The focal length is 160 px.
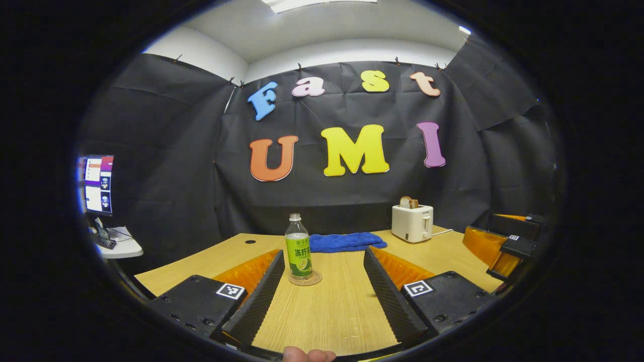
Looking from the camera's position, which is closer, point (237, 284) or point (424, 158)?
point (237, 284)

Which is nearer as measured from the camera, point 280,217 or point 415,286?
point 415,286

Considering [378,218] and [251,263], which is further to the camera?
[378,218]

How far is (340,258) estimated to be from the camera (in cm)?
49.2

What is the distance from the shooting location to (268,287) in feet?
0.285

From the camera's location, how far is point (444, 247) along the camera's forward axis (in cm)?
40.4

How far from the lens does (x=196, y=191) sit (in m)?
0.723

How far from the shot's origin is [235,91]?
103.3 cm

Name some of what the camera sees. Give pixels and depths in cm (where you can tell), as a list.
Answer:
- screen [96,184]
- bench [327,312]
- white toaster [412,222]: 51.5 cm
- folded blue towel [344,242]: 58.5 cm
- water bottle [298,247]
- round coaster [306,279]: 34.3 cm

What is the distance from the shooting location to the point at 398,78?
0.785m

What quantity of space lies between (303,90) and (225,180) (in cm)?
84.7

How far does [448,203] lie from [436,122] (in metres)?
0.549

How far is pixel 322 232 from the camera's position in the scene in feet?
2.571

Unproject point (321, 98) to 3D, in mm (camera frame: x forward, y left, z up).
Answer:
(878, 4, 621)

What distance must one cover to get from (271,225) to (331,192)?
38.2 centimetres

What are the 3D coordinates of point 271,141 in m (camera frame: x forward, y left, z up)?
(0.889, 0.299, 0.293)

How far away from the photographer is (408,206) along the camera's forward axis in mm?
598

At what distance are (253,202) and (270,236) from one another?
237 mm
